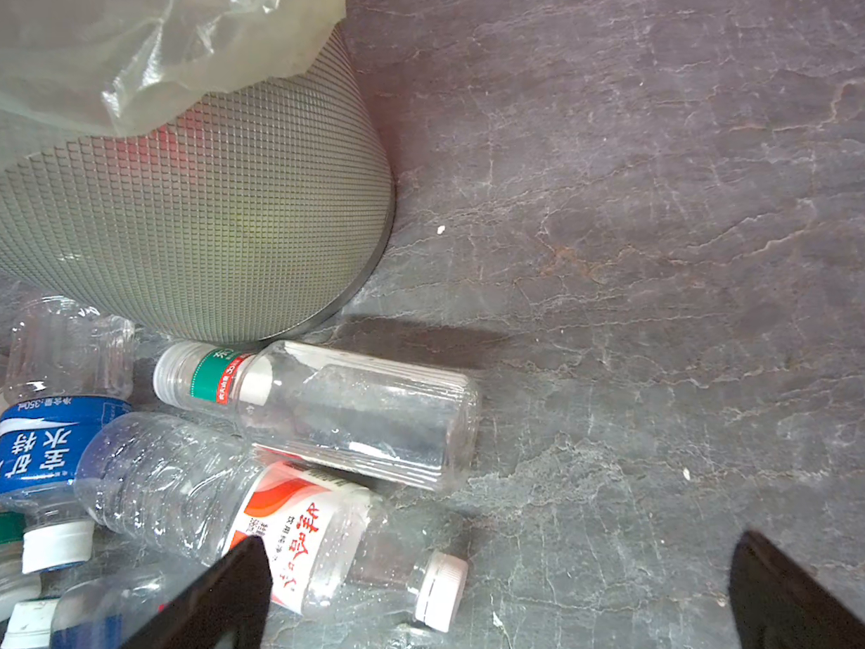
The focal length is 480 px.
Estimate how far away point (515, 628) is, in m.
0.274
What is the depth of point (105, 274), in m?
0.230
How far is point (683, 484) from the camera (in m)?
0.292
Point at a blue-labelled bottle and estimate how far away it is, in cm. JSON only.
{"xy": [72, 347], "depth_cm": 31.9}
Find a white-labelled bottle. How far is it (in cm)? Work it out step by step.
Location: (175, 485)
Edge pixels: (84, 455), (459, 599)
Size in pixels = sqrt((459 - 84)**2 + (599 - 455)**2) = 402 px
Physical size ~ 22.5 cm
Distance = focal length * physical size / size in pixels = 480 * 22.5 / 402 = 26.9 cm
